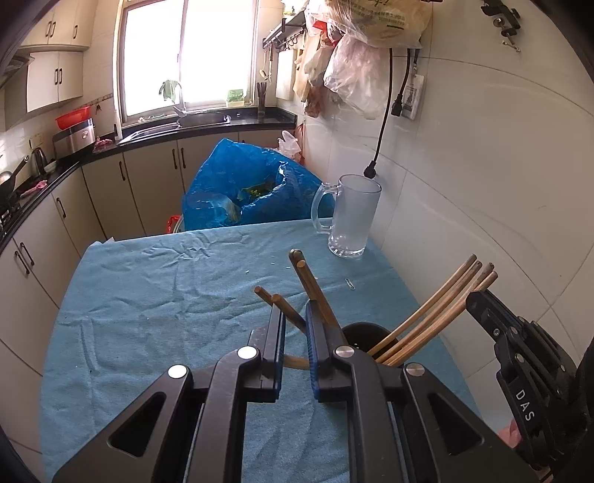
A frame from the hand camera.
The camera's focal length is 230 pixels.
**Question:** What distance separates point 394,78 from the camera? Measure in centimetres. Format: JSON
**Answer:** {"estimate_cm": 41.9}

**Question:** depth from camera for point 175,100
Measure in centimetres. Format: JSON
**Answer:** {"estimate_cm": 120.5}

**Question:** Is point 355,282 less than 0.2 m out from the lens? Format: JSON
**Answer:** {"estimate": false}

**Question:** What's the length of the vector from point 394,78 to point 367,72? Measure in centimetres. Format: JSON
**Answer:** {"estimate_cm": 7.7}

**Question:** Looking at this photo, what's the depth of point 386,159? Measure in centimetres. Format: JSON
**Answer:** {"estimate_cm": 56.3}

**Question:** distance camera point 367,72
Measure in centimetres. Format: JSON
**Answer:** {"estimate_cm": 44.9}

